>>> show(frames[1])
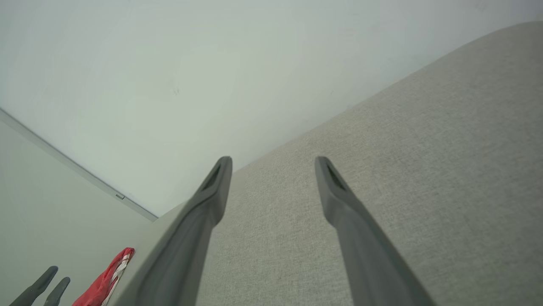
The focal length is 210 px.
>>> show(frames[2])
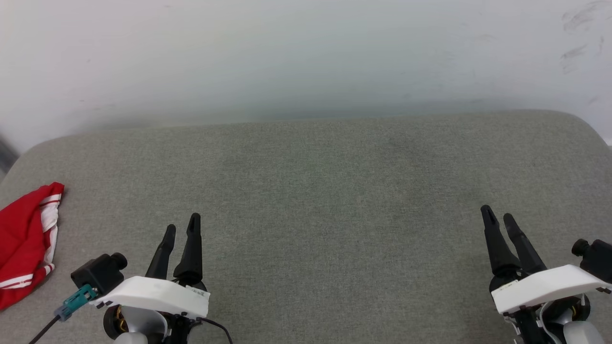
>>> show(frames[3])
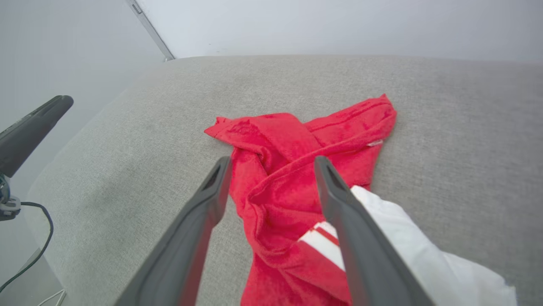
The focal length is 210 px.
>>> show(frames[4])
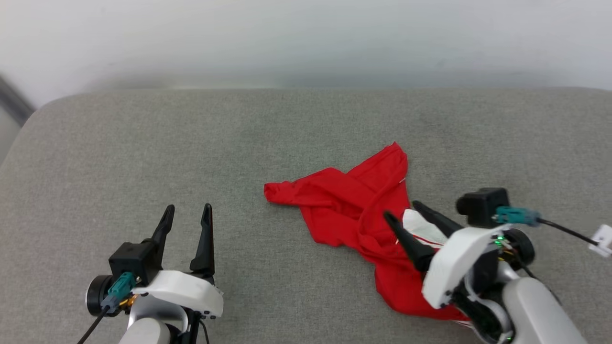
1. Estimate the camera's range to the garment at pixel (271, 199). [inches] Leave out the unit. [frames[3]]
6.9
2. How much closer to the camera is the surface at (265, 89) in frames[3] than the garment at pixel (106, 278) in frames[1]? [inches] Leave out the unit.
6.9
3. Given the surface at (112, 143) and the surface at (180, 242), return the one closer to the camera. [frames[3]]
surface at (180, 242)
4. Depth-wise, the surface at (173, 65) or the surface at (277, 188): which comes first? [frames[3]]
surface at (277, 188)
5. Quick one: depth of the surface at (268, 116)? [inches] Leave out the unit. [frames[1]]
25.5
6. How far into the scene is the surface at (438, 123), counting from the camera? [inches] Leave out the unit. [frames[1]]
9.6
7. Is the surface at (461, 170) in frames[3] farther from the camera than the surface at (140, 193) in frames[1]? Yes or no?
no
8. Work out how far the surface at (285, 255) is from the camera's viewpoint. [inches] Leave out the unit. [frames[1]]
9.6
